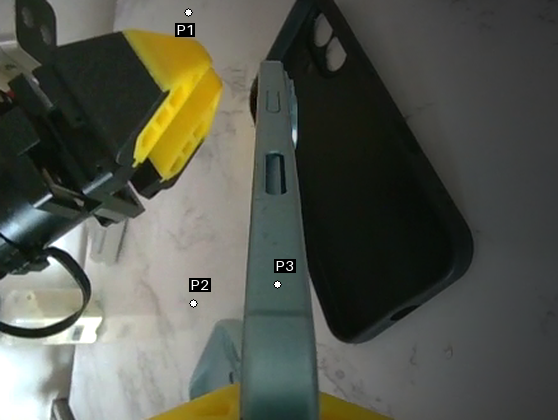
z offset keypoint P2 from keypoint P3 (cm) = 25.8
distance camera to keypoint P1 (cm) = 38.0
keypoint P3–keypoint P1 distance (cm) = 35.3
